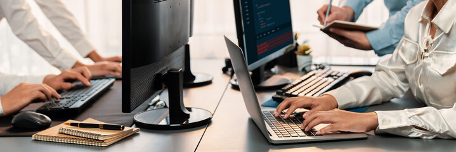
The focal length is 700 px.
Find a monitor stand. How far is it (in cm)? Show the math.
Location: (174, 109)
Endpoints: (136, 124), (205, 109)
Size in pixels = √((205 - 136)² + (124 - 109)²) = 71 px
Physical size ≈ 16.9 cm
Depth = focal length × physical size / size in pixels = 700 × 16.9 / 71 = 166.6 cm
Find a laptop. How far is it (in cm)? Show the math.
Location: (267, 118)
Endpoints: (224, 38), (364, 137)
Size in pixels = √((364 - 224)² + (137 - 38)²) = 171 px
Physical size ≈ 37.4 cm
Depth = focal length × physical size / size in pixels = 700 × 37.4 / 171 = 153.1 cm
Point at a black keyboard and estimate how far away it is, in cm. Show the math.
Location: (77, 97)
Endpoints: (38, 112), (115, 80)
Size in pixels = √((115 - 38)² + (112 - 80)²) = 83 px
Physical size ≈ 22.4 cm
Depth = focal length × physical size / size in pixels = 700 × 22.4 / 83 = 188.9 cm
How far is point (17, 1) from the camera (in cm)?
224.0
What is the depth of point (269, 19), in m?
2.12
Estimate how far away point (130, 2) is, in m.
1.45
